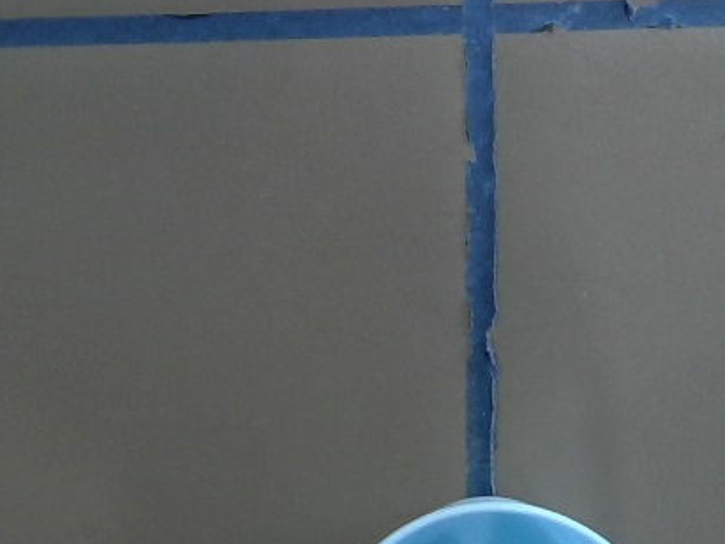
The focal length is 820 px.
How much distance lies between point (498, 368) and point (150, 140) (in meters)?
0.136

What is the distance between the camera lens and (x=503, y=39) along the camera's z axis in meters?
0.267

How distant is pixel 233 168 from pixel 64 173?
0.057m

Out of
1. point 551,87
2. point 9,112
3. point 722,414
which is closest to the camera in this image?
point 722,414

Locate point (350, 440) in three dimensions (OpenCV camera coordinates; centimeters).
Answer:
(-0.4, 5.3, 25.7)

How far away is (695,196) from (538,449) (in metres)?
0.094

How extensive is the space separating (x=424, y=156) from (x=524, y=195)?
0.035m

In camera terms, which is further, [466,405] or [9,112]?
[9,112]

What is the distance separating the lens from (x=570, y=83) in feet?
0.859

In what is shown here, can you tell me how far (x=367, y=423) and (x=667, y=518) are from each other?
0.097 m

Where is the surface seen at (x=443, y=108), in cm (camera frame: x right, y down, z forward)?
(2.6, -5.3, 26.6)

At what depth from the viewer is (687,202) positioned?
252mm

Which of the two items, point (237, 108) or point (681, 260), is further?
point (237, 108)

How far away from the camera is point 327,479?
0.256 m

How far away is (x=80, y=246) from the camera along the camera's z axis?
277mm

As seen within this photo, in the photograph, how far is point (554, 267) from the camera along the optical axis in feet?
0.837

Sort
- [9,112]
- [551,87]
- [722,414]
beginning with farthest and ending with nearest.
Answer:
[9,112] > [551,87] > [722,414]

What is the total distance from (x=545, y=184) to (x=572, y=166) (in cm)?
1.0

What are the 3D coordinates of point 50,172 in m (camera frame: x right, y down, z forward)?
(-0.103, -0.033, 0.282)

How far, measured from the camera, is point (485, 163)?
262 millimetres

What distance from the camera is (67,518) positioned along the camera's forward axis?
0.873 feet

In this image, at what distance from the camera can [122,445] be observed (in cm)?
26.7

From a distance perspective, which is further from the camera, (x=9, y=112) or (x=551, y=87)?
(x=9, y=112)
